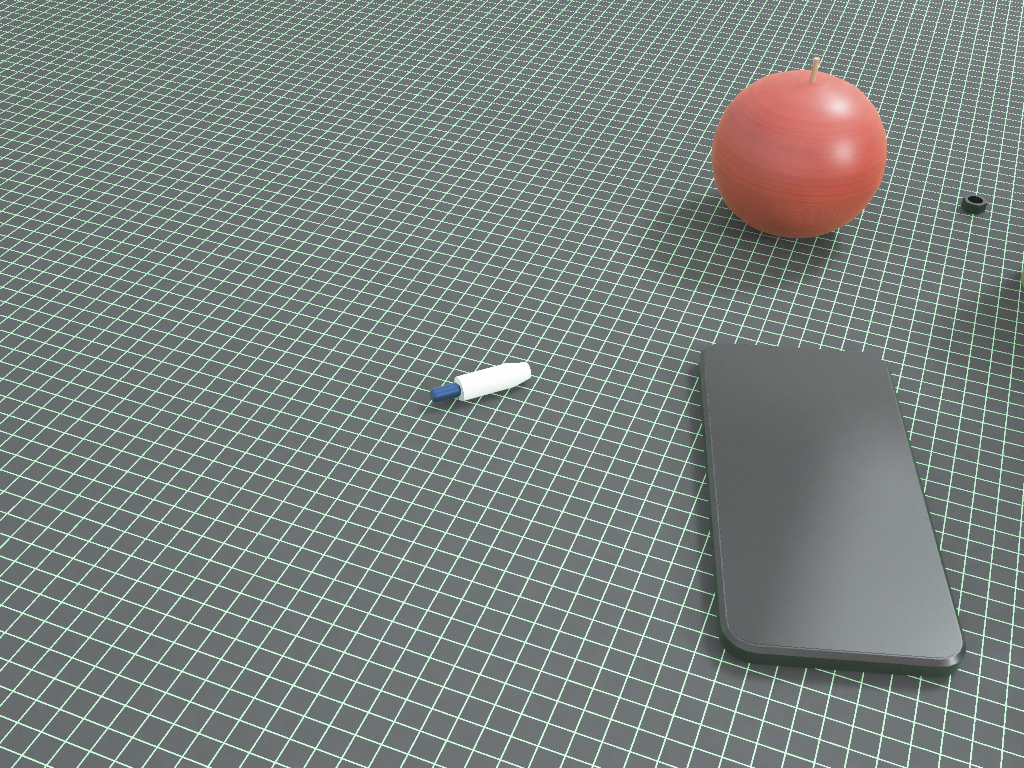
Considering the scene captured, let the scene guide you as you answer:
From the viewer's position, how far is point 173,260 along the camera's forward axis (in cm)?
51.1

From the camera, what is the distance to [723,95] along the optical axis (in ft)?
2.13

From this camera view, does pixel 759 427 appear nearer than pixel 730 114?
Yes

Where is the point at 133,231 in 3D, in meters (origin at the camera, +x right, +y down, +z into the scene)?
(-0.167, -0.067, 0.528)

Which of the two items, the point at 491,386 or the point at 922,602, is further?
the point at 491,386

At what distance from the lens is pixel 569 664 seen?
352mm

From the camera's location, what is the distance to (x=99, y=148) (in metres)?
0.59

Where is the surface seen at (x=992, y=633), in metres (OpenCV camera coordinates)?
(0.147, 0.076, 0.365)

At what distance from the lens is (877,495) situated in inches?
15.71

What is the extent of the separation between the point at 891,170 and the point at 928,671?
314 millimetres

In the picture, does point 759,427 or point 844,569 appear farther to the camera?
point 759,427

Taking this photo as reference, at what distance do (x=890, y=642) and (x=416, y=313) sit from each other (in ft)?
0.75

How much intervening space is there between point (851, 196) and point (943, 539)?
0.553ft

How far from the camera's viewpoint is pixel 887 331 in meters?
0.48

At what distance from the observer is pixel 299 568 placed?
378 millimetres

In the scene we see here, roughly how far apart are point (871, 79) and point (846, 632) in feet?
1.36

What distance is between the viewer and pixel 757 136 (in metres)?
0.50
